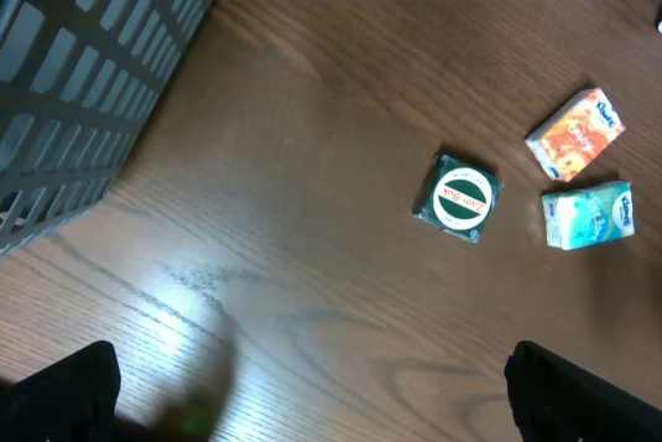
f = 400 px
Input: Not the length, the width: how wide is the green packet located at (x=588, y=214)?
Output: 0.052 m
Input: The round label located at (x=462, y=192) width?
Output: 0.054 m
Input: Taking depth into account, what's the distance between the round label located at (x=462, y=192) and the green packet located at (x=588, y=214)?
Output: 0.121 m
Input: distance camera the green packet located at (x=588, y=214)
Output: 0.367 m
